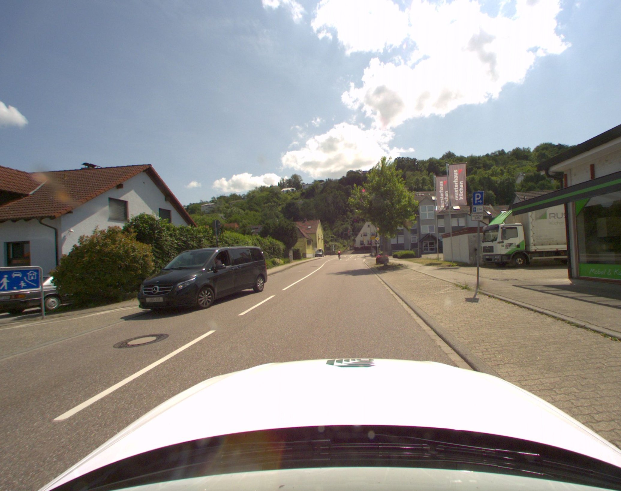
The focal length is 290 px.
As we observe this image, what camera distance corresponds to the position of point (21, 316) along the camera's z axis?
11.7 m

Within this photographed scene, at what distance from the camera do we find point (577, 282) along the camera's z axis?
323 inches

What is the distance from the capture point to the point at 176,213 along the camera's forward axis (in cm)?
2548

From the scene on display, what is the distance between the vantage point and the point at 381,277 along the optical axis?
14.9m

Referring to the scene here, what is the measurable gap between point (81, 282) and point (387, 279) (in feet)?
39.8

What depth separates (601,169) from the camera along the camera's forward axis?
321 inches

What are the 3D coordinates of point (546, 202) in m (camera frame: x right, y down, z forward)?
(7.15, -1.29, 7.97)

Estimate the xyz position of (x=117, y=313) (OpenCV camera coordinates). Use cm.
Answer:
(-571, 204, 955)

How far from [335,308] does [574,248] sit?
9.10 m

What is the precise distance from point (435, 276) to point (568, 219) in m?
5.33

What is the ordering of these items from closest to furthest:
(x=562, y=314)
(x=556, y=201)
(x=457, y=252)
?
(x=562, y=314)
(x=556, y=201)
(x=457, y=252)

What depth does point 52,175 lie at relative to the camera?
22.7 m

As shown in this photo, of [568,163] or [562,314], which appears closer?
[562,314]

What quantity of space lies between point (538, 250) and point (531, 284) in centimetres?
876

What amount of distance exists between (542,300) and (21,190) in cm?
2554

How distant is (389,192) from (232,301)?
637 inches

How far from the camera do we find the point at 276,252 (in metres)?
34.9

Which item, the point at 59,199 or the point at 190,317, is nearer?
the point at 190,317

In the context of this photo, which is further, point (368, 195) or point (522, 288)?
point (368, 195)

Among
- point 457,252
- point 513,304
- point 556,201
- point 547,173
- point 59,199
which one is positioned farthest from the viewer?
point 457,252

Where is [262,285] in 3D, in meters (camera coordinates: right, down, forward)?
(-1.85, 1.61, 12.17)

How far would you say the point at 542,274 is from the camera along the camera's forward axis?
442 inches

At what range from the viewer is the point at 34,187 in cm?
2003
